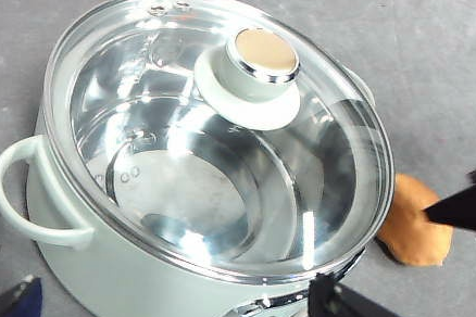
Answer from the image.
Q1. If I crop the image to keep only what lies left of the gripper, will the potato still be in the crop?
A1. No

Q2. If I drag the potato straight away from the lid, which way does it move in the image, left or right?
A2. Right

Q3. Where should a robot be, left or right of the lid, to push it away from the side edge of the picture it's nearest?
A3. Left

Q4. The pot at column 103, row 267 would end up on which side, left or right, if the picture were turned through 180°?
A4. Right

